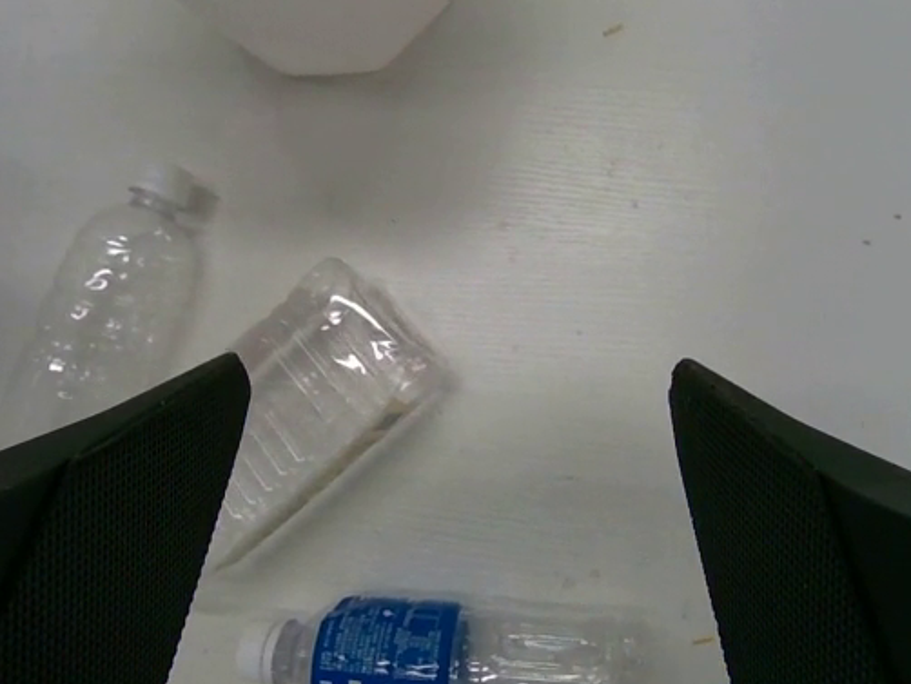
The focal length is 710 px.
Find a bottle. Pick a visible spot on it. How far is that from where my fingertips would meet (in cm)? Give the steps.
Where the fingertips would meet: pixel (456, 373), depth ≈ 14.9 cm
Bottle: pixel (113, 311), depth ≈ 41.0 cm
Forward = object depth - fingertip depth = 41.0 - 14.9 = 26.1 cm
Right of the fingertips ≈ -21.1 cm
Down from the fingertips ≈ -0.7 cm
Distance = √(forward² + right² + down²) = √(26.1² + (-21.1)² + (-0.7)²) = 33.6 cm
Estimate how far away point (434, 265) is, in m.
0.417
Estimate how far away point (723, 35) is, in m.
0.411
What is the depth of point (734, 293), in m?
0.393
